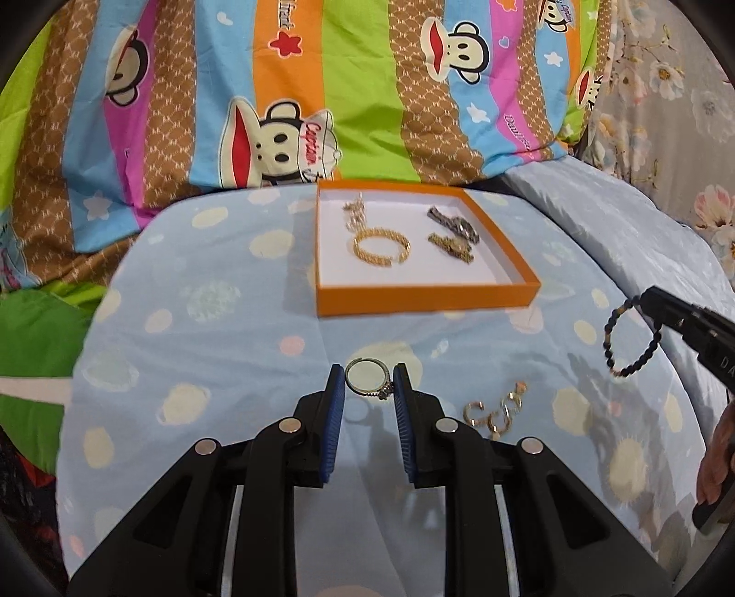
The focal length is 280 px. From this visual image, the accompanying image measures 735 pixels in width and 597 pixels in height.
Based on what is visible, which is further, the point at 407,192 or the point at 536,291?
the point at 407,192

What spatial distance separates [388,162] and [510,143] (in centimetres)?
31.6

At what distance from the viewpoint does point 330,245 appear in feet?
0.956

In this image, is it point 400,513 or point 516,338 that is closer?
point 400,513

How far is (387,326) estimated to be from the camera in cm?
22.4

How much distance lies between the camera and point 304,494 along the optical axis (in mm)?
131

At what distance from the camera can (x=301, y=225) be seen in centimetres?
31.6

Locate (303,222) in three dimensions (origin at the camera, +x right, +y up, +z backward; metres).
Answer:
(-0.075, 0.089, -0.320)

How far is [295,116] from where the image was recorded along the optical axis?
0.417m

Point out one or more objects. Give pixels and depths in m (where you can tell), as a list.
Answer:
- striped monkey-print quilt [369, 93]: 0.430 m
- orange tray [427, 301]: 0.227 m
- pale blue dotted sheet [206, 348]: 0.191 m
- dark grey watch [454, 222]: 0.334 m
- gold chain bracelet [381, 246]
- thin silver ring [366, 379]

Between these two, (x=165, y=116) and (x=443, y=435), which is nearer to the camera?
(x=443, y=435)

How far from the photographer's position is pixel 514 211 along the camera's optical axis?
1.382ft

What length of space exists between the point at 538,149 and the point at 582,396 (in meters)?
0.683

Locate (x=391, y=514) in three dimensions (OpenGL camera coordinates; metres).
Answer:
(0.014, -0.124, -0.127)

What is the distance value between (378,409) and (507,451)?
11.6 cm

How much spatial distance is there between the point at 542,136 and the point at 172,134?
2.924 ft

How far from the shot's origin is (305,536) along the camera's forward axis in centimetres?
11.3

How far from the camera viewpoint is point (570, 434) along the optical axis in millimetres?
161
